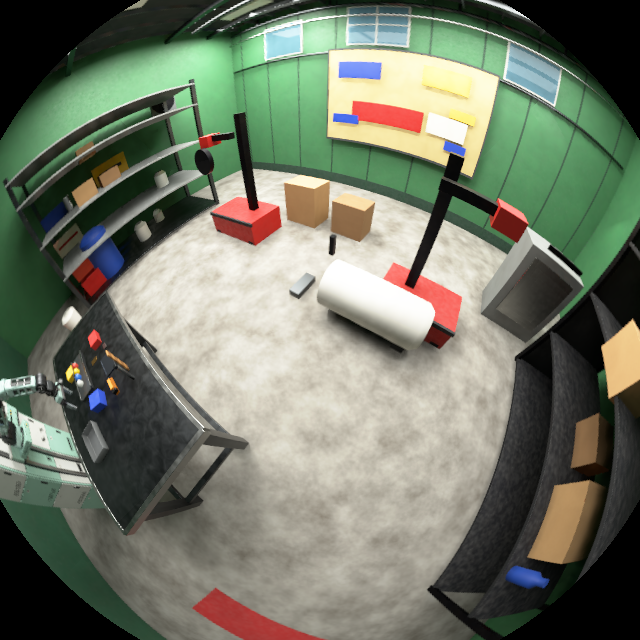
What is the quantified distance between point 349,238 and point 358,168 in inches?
79.23

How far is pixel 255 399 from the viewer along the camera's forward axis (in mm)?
1644

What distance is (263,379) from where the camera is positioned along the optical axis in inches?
68.63

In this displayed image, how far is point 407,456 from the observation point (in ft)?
4.534

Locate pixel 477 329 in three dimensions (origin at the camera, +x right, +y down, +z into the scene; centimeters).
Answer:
(175.5, 10.6, 203.0)

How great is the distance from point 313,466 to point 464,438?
1282mm

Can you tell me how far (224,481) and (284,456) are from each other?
0.530 metres

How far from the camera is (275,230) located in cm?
291.2

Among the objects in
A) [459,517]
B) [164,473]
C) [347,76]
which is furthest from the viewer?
[347,76]

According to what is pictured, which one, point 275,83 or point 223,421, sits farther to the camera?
point 275,83

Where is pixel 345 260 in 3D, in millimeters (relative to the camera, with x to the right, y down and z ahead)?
(304, -710, 2563)

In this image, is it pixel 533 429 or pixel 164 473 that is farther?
pixel 533 429

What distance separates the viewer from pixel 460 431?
1454 mm

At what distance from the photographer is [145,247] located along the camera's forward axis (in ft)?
9.186

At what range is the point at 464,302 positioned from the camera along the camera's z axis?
2.242 m

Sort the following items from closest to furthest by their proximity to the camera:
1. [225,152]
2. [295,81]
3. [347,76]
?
[347,76], [295,81], [225,152]

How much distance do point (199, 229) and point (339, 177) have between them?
2930 millimetres

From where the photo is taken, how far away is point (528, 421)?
1344 millimetres

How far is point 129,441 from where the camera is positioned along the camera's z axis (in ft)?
2.151

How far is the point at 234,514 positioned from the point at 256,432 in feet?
2.354

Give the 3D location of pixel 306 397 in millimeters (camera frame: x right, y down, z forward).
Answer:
(-106, 611, 1668)

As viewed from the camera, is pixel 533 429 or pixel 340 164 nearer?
pixel 533 429

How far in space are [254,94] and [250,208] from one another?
11.950 feet
